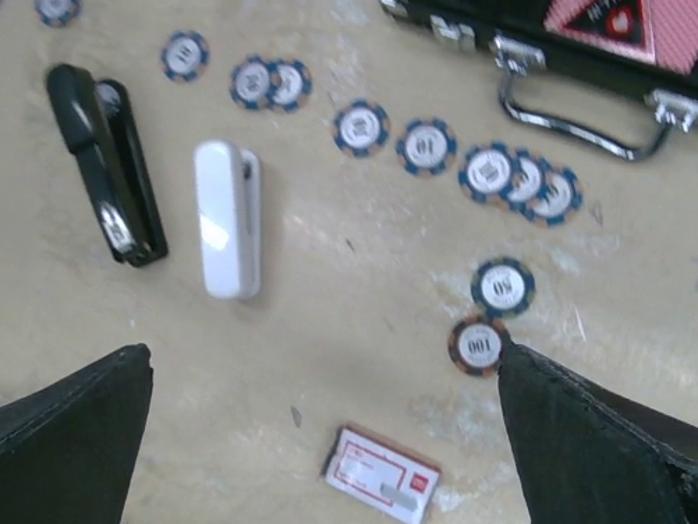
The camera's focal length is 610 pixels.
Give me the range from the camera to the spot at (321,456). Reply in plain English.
Measured from the camera, the spot at (321,456) is 16 in away.

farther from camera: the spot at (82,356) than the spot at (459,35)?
yes

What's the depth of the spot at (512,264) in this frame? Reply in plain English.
Relative to the camera, the spot at (512,264) sits at a depth of 15 in.

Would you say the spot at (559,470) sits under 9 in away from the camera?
yes

